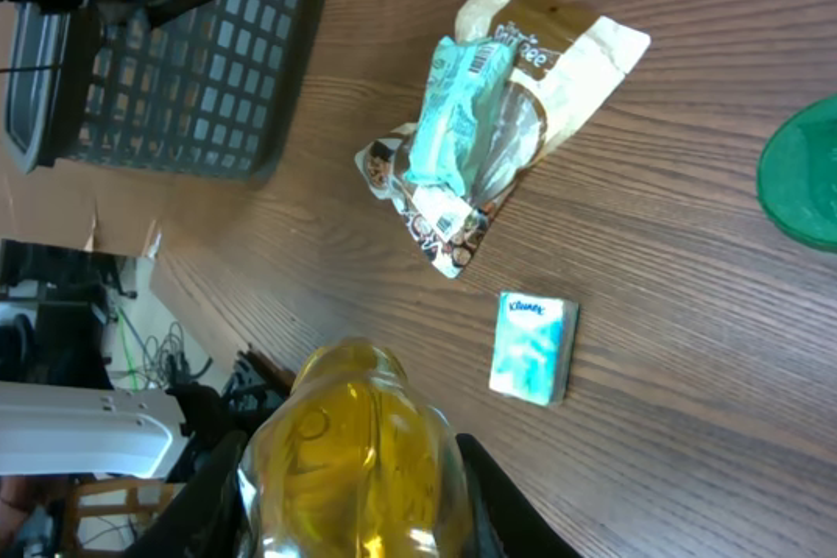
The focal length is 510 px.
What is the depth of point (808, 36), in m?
0.281
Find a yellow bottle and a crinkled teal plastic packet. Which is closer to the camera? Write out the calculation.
Yellow bottle: at (349, 473), depth ~ 7.5 cm
Crinkled teal plastic packet: at (471, 66), depth ~ 38.0 cm
Compare the depths: 7.5 < 38.0
Answer: yellow bottle
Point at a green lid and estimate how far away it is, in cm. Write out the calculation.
Location: (814, 169)
Endpoints: (814, 103), (814, 247)
Apparent size = 247 - 103 = 144 px
Real size ~ 6.1 cm
Depth = focal length * real size / apparent size = 510 * 6.1 / 144 = 21.6 cm
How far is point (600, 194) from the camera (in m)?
0.357
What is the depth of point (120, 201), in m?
0.909
